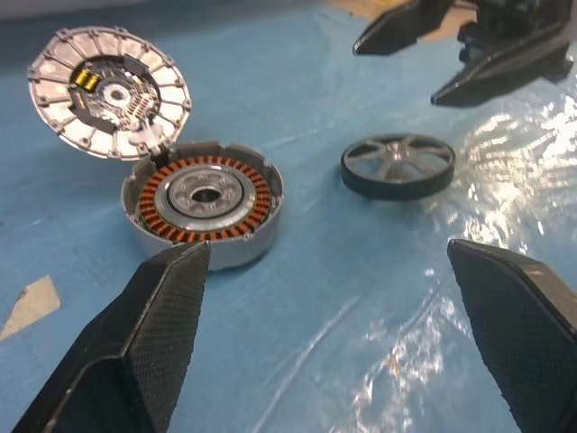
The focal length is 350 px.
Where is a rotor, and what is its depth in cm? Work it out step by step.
Location: (398, 166)
Endpoints: (341, 166), (454, 166)
Size in pixels = 454 - 341 = 113 px
Actual size: about 7.9 cm
Depth = focal length * actual size / size in pixels = 350 * 7.9 / 113 = 24.5 cm
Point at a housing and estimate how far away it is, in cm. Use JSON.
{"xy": [204, 204], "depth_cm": 20.5}
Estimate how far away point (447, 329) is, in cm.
19.6
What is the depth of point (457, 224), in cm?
25.7
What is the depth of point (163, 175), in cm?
22.1
